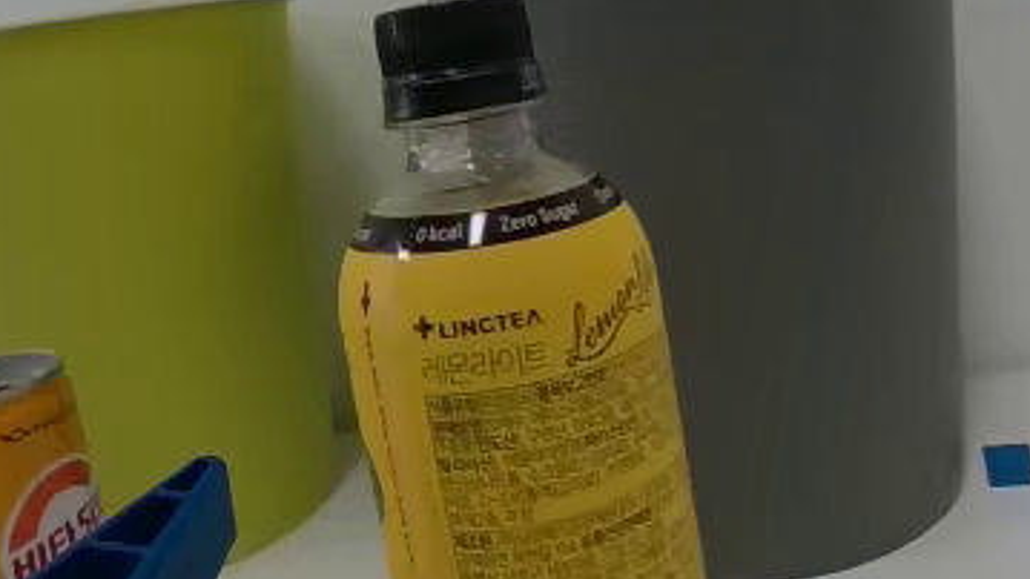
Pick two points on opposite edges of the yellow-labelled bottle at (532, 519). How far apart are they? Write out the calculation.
Physical size ≈ 6.0 cm
Opposite edges: (386, 544), (691, 493)
Size in pixels = sqrt((691 - 386)^2 + (544 - 493)^2) = 309 px
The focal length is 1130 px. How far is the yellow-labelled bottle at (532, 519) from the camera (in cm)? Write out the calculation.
Distance = focal length * physical size / size in pixels = 1130 * 6.0 / 309 = 21.9 cm
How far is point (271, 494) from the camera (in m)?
0.476
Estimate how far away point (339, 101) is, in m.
0.570
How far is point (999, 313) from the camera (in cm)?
54.3
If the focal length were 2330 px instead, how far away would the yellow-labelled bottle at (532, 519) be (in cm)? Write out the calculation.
Distance = focal length * physical size / size in pixels = 2330 * 6.0 / 309 = 45.2 cm
